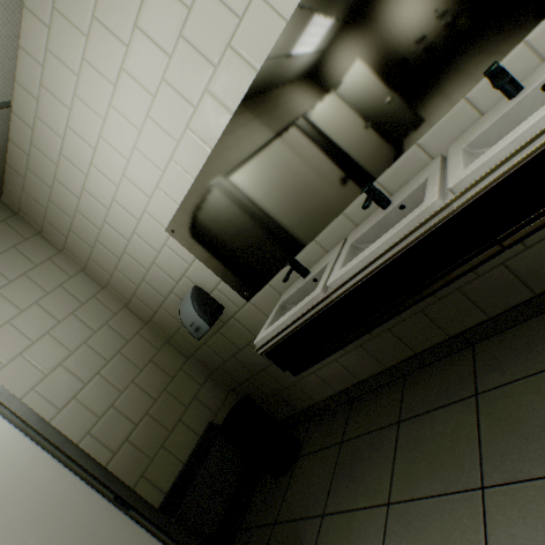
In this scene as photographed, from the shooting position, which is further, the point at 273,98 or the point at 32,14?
the point at 32,14

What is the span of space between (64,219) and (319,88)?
235 cm

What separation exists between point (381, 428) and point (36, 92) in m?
3.15

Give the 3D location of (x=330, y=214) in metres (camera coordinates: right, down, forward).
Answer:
(0.32, -0.33, 2.14)

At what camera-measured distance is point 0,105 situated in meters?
2.49

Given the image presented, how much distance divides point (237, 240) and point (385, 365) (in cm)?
133

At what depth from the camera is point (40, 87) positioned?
2391mm

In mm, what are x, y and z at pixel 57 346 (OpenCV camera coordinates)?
(-1673, 578, 2753)

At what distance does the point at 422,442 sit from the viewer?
6.49 ft

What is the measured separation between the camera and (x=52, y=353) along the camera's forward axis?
8.88ft

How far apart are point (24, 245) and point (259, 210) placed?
2184 mm

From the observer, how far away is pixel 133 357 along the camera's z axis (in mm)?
3062

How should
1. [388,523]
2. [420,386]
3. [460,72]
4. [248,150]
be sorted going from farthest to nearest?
[420,386], [248,150], [388,523], [460,72]

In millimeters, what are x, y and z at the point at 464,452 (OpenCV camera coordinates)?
(879, 829, 1735)

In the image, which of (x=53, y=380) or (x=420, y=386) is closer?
(x=420, y=386)

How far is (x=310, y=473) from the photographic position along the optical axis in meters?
2.57

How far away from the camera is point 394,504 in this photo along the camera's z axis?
71.9 inches

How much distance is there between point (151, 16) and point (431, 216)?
1.73 metres

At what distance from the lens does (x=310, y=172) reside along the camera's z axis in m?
2.05

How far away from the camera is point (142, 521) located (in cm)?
146

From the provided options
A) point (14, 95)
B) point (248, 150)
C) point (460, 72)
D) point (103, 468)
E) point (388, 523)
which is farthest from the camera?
point (14, 95)

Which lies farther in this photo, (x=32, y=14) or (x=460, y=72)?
(x=32, y=14)

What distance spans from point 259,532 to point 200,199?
7.66ft
